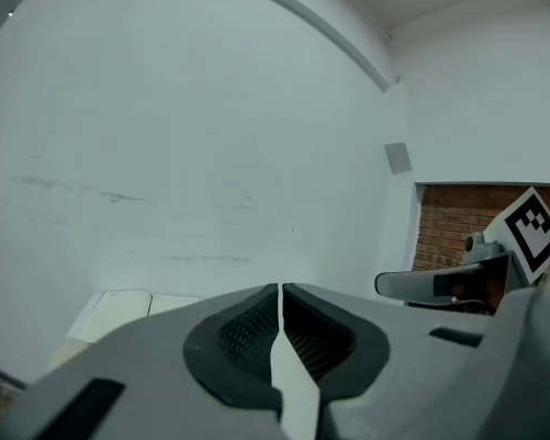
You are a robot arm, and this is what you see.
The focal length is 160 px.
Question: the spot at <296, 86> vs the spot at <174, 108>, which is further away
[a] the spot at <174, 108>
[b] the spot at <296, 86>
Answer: [b]

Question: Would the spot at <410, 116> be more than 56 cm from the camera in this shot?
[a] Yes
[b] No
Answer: [a]

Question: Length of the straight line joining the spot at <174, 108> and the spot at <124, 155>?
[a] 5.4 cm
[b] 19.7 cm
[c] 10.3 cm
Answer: [b]

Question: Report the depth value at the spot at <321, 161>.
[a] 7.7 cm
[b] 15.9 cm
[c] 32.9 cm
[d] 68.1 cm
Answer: [d]

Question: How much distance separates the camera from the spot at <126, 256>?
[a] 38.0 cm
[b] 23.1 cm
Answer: [a]

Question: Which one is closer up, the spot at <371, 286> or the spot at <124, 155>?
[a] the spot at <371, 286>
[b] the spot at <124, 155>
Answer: [b]

